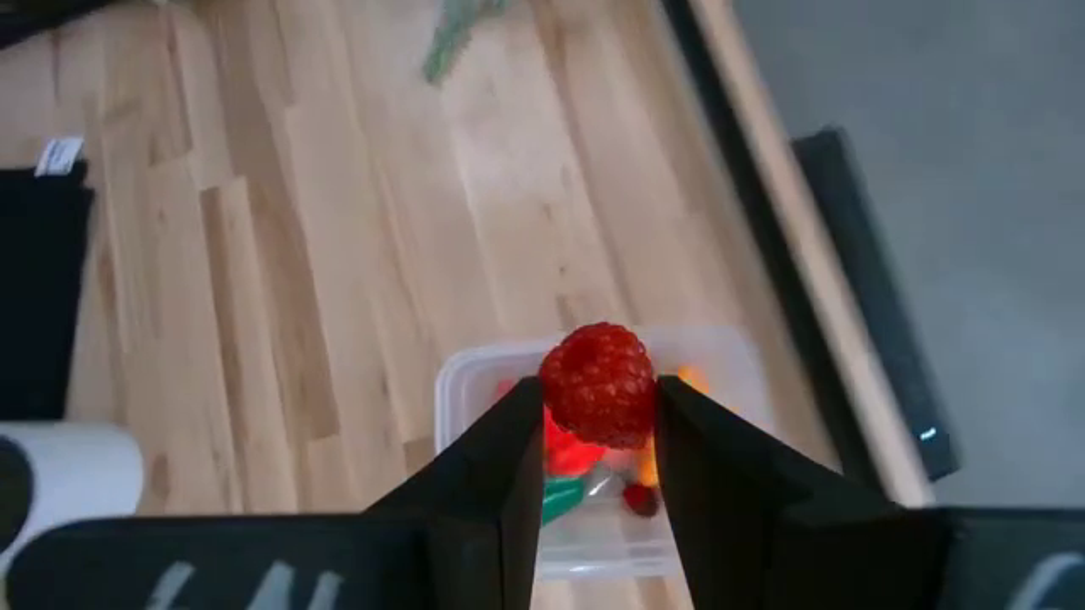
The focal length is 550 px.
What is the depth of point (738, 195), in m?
0.39
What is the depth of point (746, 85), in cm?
40.0
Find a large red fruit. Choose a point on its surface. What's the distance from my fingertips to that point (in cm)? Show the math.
Where the fingertips would meet: pixel (607, 399), depth ≈ 10.9 cm
Large red fruit: pixel (597, 375), depth ≈ 10.5 cm
Forward = object depth - fingertip depth = 10.5 - 10.9 = -0.4 cm
Right of the fingertips ≈ -0.2 cm
Down from the fingertips ≈ -0.5 cm
Total distance = sqrt(forward^2 + right^2 + down^2) = sqrt((-0.4)^2 + (-0.2)^2 + (-0.5)^2) = 0.7 cm
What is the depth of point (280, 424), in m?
0.41
